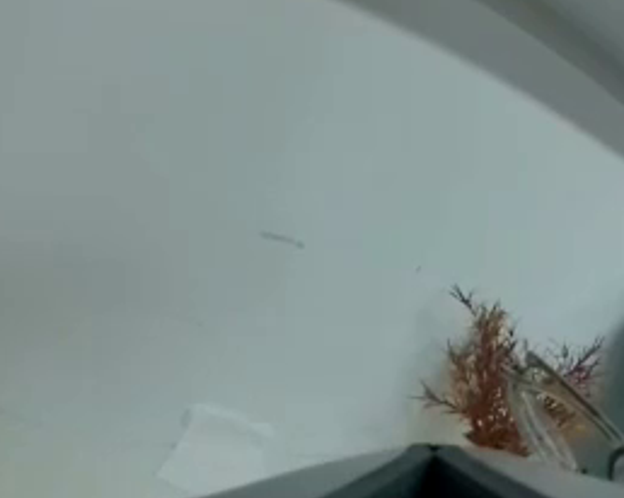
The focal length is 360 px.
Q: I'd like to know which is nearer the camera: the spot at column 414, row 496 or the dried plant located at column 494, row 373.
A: The spot at column 414, row 496.
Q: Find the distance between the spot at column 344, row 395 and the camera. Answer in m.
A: ~0.457 meters.
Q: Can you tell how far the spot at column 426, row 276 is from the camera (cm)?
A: ~45.3 centimeters.
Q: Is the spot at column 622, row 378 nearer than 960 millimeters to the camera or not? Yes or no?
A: Yes.
